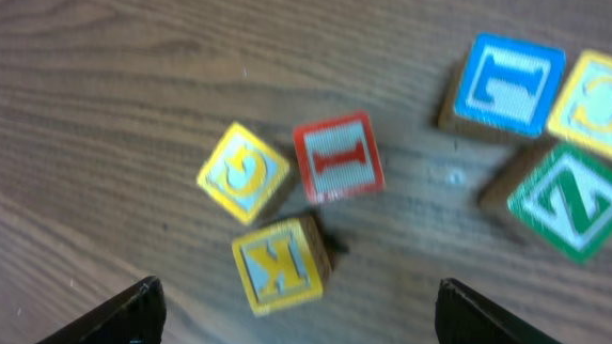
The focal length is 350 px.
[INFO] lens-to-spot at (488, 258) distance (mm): 146
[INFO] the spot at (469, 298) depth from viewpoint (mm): 79
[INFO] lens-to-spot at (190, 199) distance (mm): 172
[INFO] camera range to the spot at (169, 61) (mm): 179
